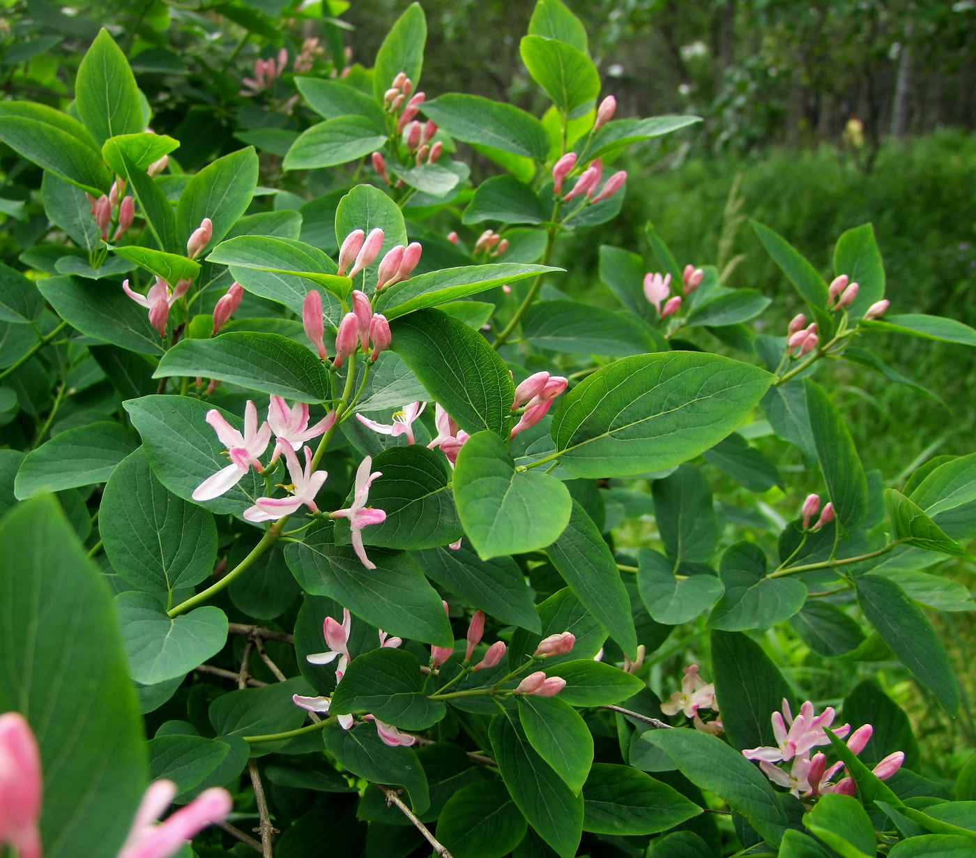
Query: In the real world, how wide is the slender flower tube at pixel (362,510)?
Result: 10 millimetres
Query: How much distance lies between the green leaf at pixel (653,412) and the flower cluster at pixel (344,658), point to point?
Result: 86 millimetres
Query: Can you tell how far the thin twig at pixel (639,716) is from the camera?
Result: 240 millimetres
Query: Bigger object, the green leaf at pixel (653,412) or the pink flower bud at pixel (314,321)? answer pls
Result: The green leaf
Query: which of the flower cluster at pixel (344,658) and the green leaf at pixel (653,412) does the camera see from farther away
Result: The flower cluster
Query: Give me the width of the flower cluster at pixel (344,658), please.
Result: 26 millimetres
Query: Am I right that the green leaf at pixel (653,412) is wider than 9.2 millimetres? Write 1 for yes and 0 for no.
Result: 1
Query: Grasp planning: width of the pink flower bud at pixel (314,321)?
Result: 4 millimetres
